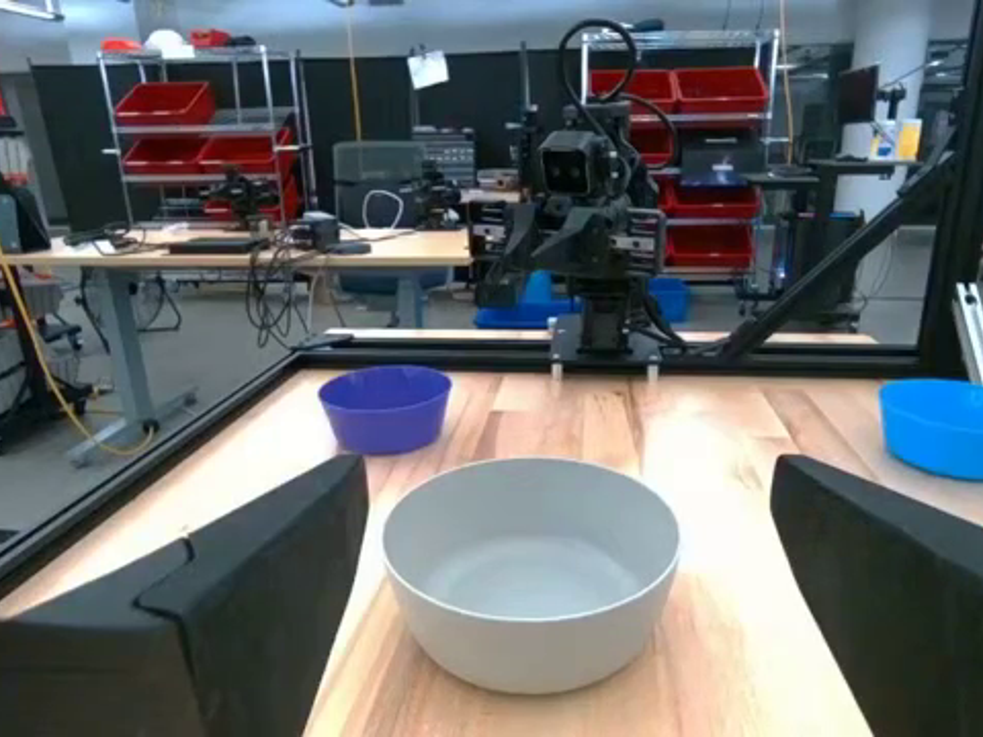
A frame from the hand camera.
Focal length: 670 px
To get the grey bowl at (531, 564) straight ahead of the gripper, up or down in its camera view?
down

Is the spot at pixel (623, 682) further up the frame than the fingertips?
no

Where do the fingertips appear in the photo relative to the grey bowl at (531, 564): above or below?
above

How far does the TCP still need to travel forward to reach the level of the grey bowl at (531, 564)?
24.7 centimetres

